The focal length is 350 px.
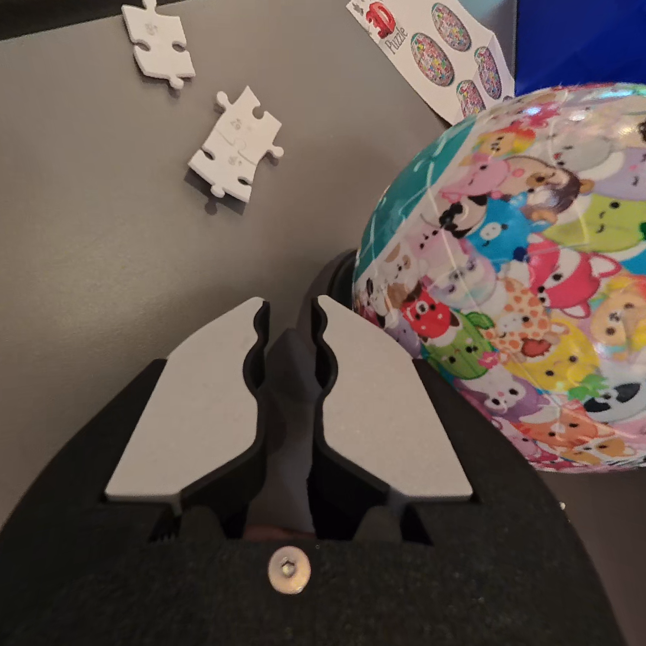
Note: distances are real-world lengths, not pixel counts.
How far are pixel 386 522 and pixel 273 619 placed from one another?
0.90 inches

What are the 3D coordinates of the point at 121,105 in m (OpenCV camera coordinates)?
(-0.082, -0.088, 0.135)

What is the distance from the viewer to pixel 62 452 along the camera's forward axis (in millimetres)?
65

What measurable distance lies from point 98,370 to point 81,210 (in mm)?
58

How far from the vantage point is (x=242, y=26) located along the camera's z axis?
0.591 ft

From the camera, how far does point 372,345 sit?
0.101m

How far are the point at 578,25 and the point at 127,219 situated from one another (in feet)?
1.313

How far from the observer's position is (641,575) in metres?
0.293

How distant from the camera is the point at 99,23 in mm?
137

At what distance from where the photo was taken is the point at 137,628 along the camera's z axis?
0.041 meters

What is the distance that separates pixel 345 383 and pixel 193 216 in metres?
0.102

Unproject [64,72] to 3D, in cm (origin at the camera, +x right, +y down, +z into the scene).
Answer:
(-9.9, -9.5, 12.6)

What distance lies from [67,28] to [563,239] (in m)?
0.187

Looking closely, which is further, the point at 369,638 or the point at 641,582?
the point at 641,582

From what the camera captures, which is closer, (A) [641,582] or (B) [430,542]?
(B) [430,542]

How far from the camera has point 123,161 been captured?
13.2 cm

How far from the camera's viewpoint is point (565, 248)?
0.278 ft

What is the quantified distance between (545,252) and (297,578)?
0.085m

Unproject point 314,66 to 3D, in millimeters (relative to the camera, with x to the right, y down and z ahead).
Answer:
(-7, -148, 205)

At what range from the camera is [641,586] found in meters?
0.289
